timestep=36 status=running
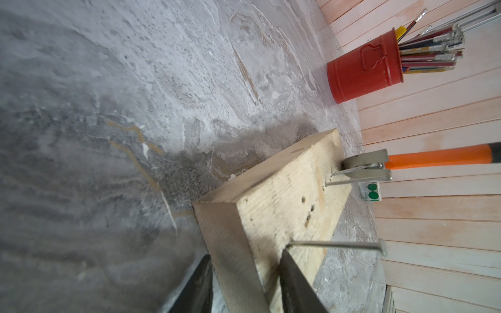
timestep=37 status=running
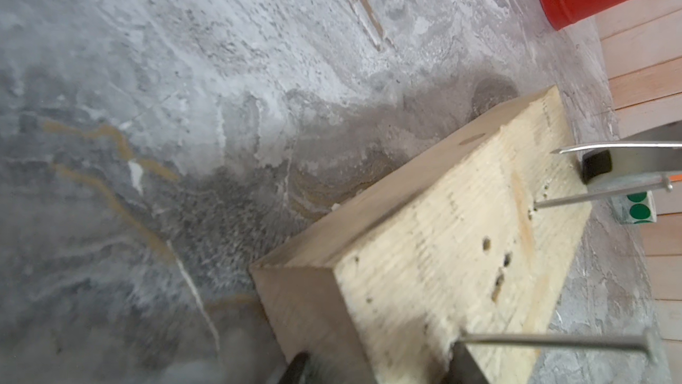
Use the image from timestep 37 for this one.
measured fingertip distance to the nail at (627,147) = 20 cm
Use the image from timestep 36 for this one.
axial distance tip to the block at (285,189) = 3 cm
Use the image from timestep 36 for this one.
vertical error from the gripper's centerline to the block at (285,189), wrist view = up 2 cm
